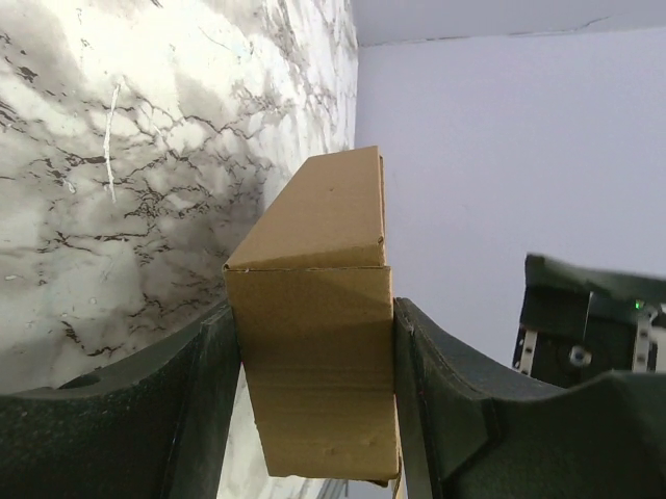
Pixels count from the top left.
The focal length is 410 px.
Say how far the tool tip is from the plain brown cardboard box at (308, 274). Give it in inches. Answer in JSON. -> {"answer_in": 1.1}
